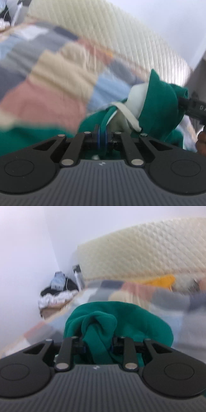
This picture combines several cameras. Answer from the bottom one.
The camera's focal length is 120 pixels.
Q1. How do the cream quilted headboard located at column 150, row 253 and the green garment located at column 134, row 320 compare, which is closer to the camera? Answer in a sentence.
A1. The closer one is the green garment.

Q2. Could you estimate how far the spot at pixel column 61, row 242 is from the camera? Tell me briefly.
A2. 1.197 meters from the camera.

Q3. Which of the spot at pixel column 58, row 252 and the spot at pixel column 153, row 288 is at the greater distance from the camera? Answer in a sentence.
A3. The spot at pixel column 58, row 252 is the more distant one.

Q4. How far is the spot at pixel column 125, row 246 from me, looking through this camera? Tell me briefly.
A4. Estimated at 0.799 meters.

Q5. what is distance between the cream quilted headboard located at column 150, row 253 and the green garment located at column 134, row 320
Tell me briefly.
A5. 0.757 meters or so.

